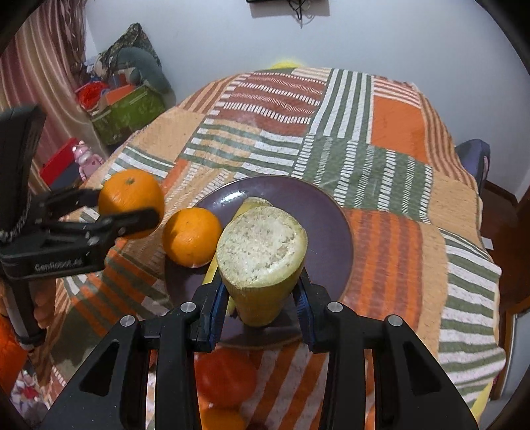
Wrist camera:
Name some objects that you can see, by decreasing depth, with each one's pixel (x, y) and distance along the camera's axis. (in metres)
green storage box: [130, 114]; 1.041 m
dark purple plate: [329, 257]; 0.173 m

